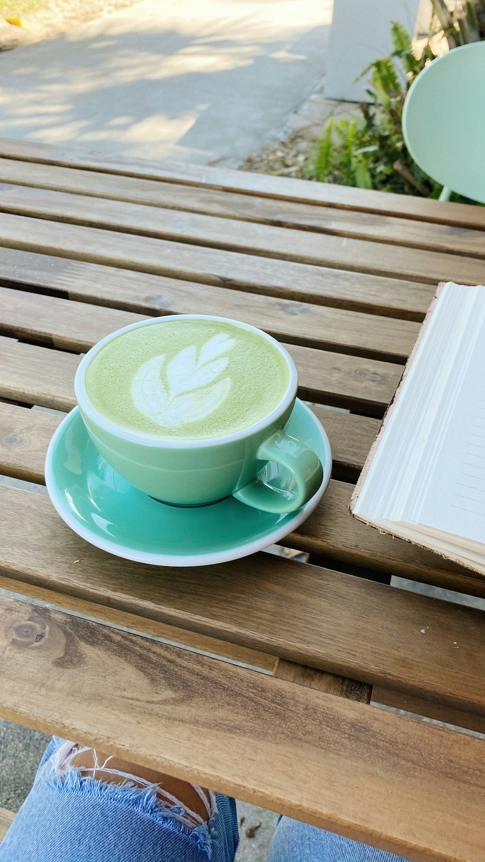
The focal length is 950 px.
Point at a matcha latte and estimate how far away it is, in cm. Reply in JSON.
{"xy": [186, 379], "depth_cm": 48.7}
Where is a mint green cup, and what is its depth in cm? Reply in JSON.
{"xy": [212, 458], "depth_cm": 45.5}
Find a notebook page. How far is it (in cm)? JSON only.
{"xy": [420, 409], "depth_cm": 50.9}
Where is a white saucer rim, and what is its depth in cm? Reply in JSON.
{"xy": [182, 559], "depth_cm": 47.0}
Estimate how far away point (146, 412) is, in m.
0.470
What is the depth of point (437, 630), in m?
0.475
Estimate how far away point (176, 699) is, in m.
0.440
